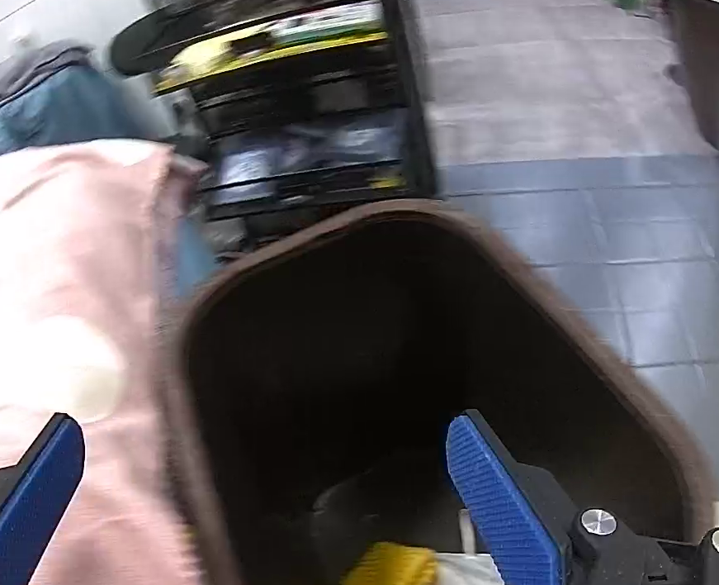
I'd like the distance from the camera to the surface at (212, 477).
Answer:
22.4 cm
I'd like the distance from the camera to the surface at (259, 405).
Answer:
36.9 cm
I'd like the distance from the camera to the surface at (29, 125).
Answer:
86.0 cm
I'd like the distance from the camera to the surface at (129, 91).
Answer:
123.9 cm
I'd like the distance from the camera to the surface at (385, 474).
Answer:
51.6 cm
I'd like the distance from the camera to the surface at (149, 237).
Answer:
37.6 cm
